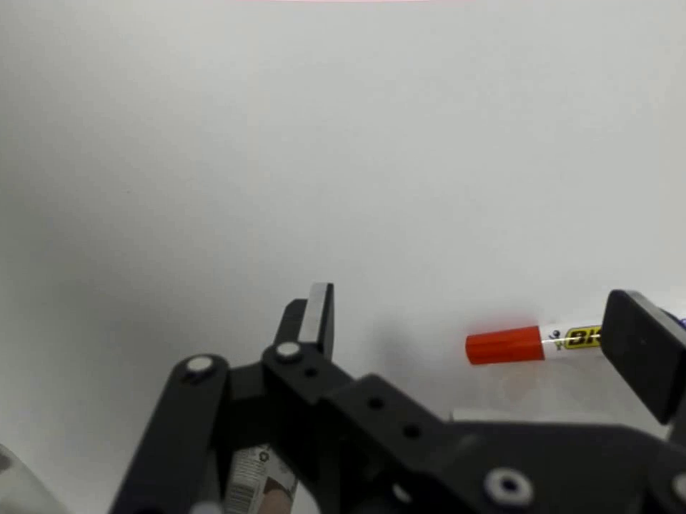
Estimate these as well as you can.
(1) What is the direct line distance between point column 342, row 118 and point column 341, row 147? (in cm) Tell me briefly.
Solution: Somewhere around 1.3 centimetres.
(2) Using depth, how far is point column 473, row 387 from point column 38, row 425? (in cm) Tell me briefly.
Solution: Close to 34.9 centimetres.
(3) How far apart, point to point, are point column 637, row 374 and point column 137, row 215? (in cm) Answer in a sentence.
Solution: It's about 22.8 centimetres.
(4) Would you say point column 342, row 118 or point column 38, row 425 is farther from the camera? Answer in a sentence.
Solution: Point column 38, row 425 is deeper.
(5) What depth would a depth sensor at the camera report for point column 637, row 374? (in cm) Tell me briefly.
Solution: Looks like 14.1 centimetres.
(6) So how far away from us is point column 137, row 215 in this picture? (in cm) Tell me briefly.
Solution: 25.3 centimetres from the camera.
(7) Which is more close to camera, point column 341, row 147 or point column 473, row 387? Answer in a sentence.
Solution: The closer one is point column 341, row 147.
